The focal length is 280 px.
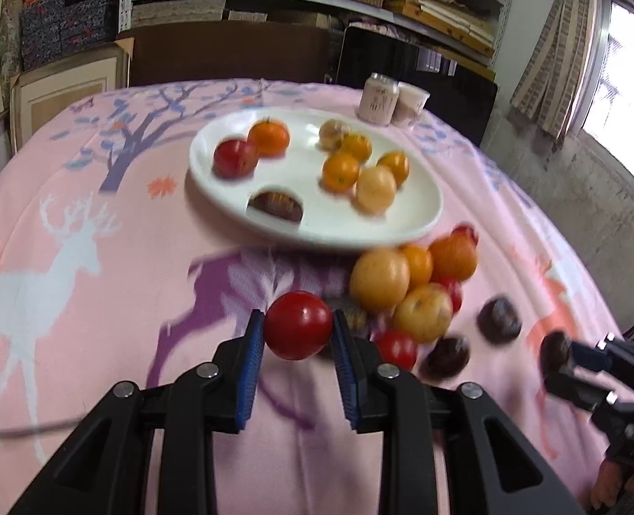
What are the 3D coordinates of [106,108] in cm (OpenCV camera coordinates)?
(-37.5, -27.0, 34.1)

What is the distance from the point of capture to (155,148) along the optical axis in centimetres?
27.4

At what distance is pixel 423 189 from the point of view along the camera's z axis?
0.281 meters

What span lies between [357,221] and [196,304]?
151 mm

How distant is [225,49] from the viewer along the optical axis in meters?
0.832

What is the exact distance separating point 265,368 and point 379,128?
45.4 cm

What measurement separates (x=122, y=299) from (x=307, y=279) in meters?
0.131

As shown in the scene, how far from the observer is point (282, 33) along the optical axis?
0.857m

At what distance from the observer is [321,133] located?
31.4 cm

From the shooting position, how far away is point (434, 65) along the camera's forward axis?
0.995 m

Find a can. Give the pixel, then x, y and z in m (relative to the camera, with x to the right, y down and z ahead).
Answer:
(378,99), at (0.114, -0.279, 0.431)

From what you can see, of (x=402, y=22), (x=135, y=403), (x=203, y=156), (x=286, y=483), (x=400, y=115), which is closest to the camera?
(x=135, y=403)

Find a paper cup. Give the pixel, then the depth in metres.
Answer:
(412, 105), 0.454 metres

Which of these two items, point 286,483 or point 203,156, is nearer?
point 286,483

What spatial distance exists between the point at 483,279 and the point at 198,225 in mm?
267

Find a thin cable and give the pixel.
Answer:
(6, 433)

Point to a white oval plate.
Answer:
(323, 223)

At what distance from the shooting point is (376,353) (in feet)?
0.301

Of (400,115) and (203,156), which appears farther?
(400,115)

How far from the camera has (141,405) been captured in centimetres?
6.3

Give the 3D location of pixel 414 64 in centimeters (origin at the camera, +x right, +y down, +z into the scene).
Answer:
(45.7, -85.8, 98.2)

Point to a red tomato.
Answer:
[298, 326]
